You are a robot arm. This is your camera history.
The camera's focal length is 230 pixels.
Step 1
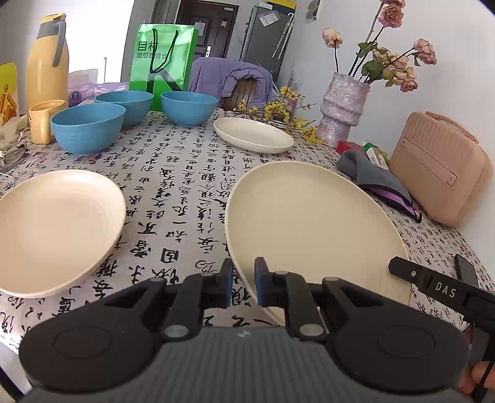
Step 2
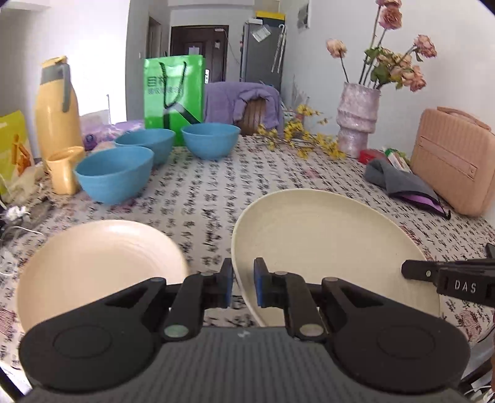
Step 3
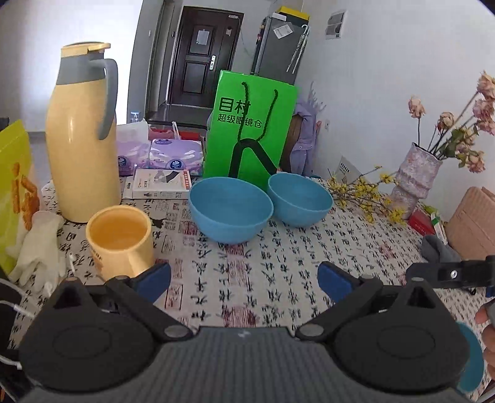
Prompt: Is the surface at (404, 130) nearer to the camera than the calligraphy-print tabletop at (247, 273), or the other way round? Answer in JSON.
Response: {"result": "calligraphy-print tabletop at (247, 273)"}

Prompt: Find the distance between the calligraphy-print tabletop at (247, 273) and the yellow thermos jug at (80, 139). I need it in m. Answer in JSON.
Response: {"result_m": 0.346}

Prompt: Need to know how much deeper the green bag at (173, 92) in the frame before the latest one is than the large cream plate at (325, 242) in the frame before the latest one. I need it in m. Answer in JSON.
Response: {"result_m": 0.353}

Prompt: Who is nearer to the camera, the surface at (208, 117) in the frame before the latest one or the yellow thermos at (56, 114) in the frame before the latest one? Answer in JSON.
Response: {"result": "yellow thermos at (56, 114) in the frame before the latest one"}

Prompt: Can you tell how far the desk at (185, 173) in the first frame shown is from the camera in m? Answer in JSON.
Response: {"result_m": 0.361}

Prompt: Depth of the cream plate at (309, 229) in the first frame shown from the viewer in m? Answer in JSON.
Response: {"result_m": 0.230}

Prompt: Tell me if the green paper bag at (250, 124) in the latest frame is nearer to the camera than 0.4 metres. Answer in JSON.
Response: {"result": false}

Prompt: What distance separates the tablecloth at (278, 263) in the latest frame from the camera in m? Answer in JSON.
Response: {"result_m": 0.398}

